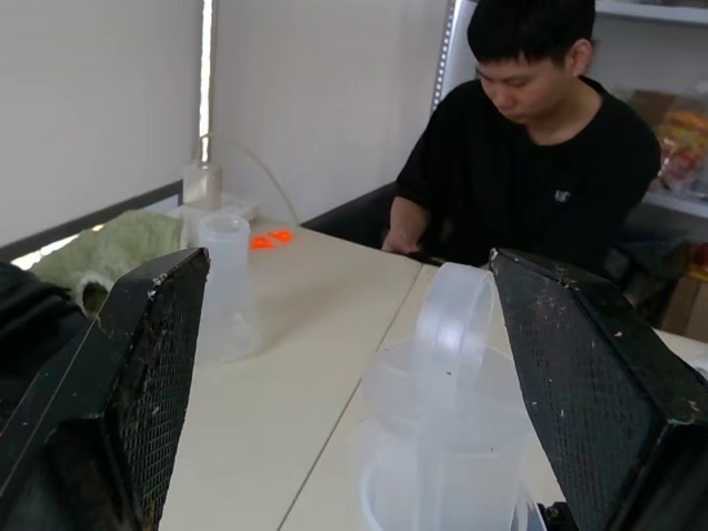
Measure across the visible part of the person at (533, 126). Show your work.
Real size: about 39.7 cm
Endpoints: (453, 90), (652, 181)
Size in pixels = sqrt((652 - 453)^2 + (181 - 90)^2) = 219 px
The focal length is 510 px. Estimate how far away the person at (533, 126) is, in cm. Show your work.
Distance from the camera = focal length * real size / size in pixels = 510 * 39.7 / 219 = 92.5 cm
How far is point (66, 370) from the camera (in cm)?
6.3
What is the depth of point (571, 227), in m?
0.93
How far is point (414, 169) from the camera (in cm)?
110.7
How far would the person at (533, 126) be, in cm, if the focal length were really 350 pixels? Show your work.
Distance from the camera = focal length * real size / size in pixels = 350 * 39.7 / 219 = 63.4 cm
